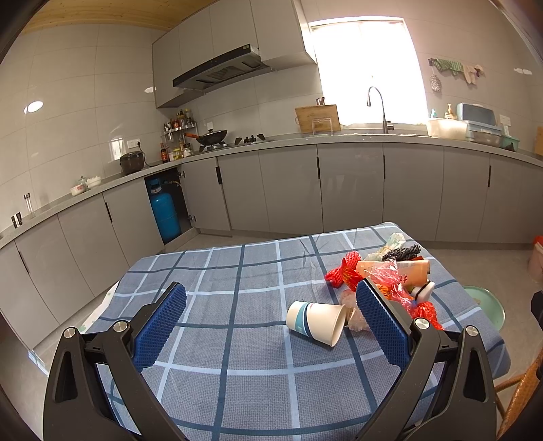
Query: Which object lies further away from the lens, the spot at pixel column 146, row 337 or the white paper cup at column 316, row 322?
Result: the white paper cup at column 316, row 322
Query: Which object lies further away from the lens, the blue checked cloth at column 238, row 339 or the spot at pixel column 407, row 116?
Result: the spot at pixel column 407, row 116
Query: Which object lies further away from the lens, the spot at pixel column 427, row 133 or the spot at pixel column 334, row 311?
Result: the spot at pixel column 427, row 133
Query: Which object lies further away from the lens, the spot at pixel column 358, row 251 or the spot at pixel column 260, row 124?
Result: the spot at pixel column 260, row 124
